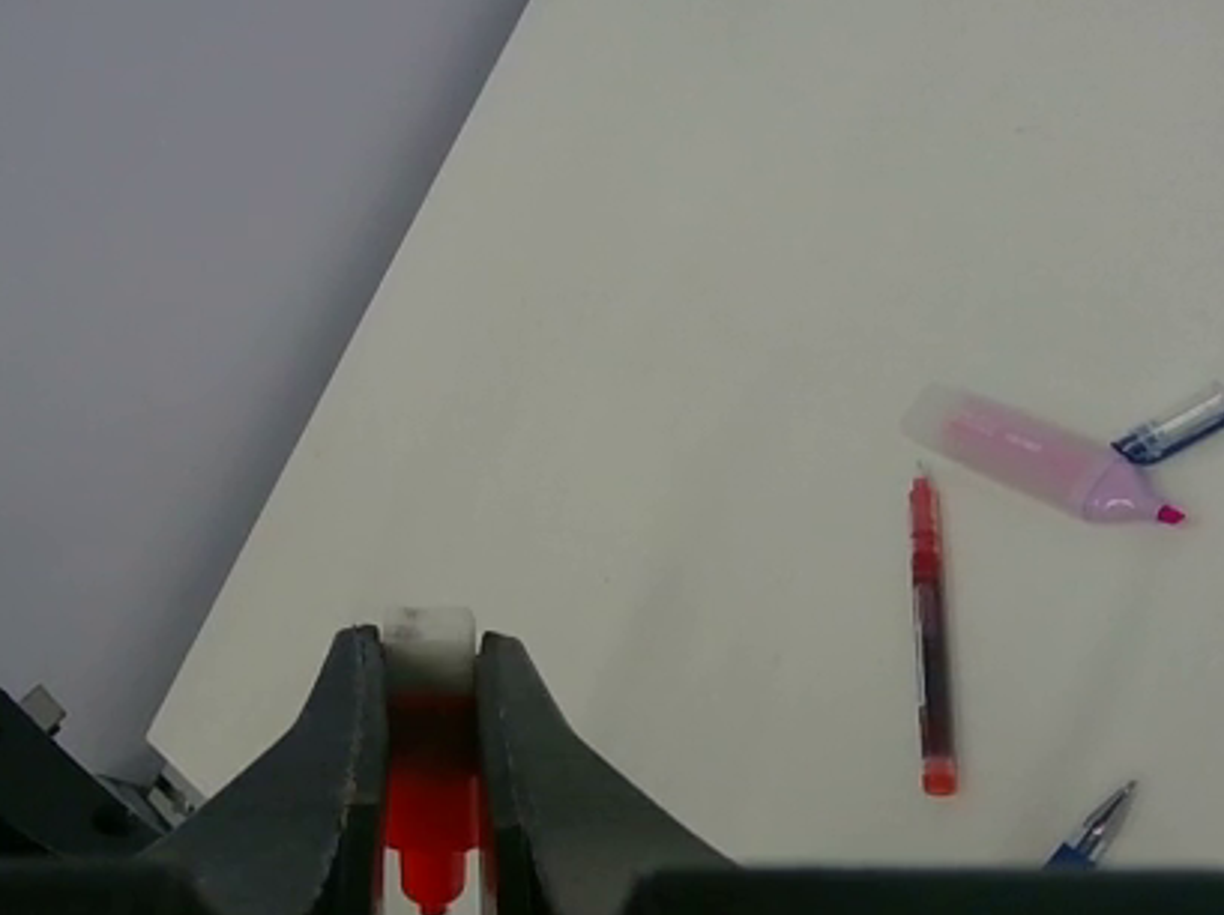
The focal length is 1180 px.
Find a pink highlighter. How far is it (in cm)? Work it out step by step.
Pixel: (1033, 456)
Edge pixels: (914, 409), (1184, 517)
Size in pixels = √((1184 − 914)² + (517 − 409)²) = 291 px
True size ≈ 10.1 cm
Distance from the camera = focal length × true size / size in pixels = 1180 × 10.1 / 291 = 41.0 cm
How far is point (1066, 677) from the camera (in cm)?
36.6
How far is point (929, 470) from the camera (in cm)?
43.0
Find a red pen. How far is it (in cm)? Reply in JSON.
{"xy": [929, 560], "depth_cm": 41.0}
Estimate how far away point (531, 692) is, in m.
0.122
